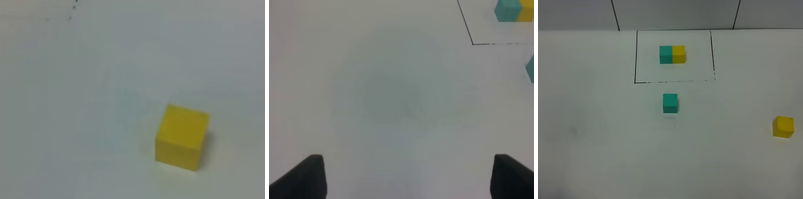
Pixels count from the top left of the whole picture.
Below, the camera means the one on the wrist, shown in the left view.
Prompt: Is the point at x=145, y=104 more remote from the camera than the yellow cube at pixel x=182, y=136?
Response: Yes.

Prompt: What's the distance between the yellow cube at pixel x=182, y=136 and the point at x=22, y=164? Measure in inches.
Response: 5.9 in.

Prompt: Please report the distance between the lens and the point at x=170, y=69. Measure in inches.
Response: 18.6 in.

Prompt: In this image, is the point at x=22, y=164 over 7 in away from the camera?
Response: Yes.

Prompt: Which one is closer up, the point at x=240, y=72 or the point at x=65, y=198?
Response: The point at x=65, y=198.

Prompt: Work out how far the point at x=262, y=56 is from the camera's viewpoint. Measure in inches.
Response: 19.0 in.

